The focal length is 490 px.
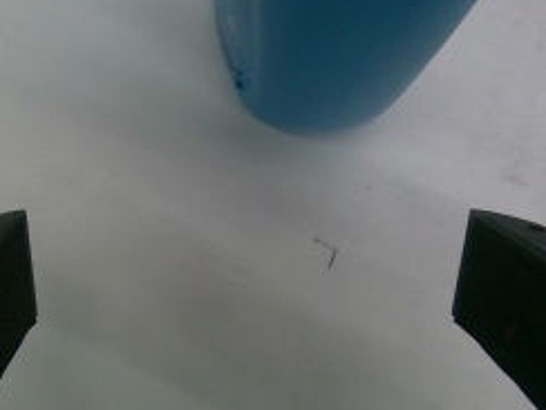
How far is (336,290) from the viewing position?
0.14m

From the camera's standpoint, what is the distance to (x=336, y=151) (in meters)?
0.14

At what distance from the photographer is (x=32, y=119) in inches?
5.39

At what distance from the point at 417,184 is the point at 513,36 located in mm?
52

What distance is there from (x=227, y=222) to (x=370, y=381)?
0.06 meters

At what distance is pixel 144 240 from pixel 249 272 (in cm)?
3.1

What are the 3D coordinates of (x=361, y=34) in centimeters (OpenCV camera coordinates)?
(1.4, -2.7, 8.0)

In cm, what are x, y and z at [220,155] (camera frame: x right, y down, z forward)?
(-1.5, -1.4, 13.9)

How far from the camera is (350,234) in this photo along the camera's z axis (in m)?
0.14

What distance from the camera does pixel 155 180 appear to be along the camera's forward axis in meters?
0.14

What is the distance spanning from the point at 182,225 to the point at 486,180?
8.4 cm

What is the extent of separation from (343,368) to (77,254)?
7.9 cm

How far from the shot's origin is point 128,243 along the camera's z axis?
0.13 meters

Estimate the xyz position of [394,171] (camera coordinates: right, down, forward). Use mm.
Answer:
(33, -9, 141)

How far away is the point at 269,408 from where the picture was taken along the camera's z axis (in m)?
0.13

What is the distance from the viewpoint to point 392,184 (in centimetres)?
14.1

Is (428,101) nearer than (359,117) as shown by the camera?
No

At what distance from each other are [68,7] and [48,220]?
0.218 ft

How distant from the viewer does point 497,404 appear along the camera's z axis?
0.13 m
